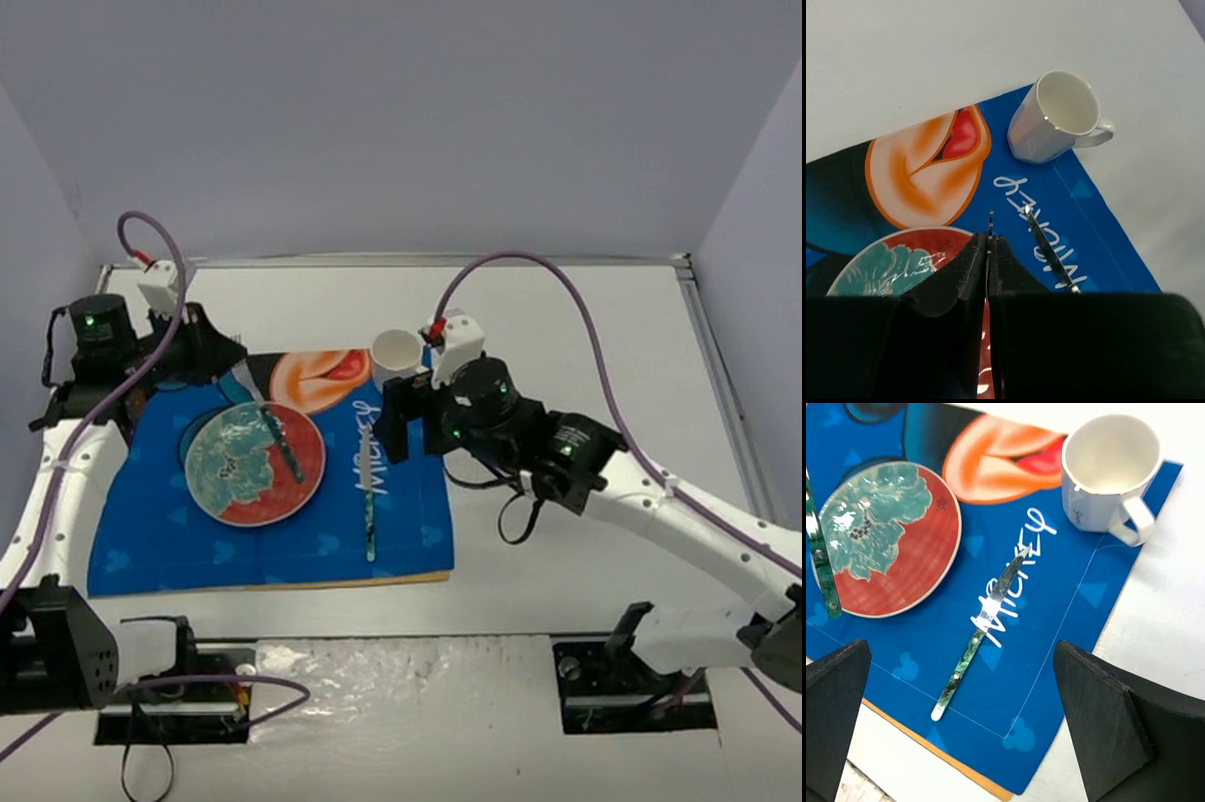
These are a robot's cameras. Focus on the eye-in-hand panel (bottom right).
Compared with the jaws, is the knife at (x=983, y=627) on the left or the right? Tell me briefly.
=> Easy: right.
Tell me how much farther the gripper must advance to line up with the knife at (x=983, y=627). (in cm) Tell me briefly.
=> 15.1 cm more.
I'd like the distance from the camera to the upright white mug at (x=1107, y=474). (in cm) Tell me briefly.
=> Roughly 33.9 cm.
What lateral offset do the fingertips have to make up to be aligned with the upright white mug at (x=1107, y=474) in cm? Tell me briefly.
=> 15.4 cm right, approximately.
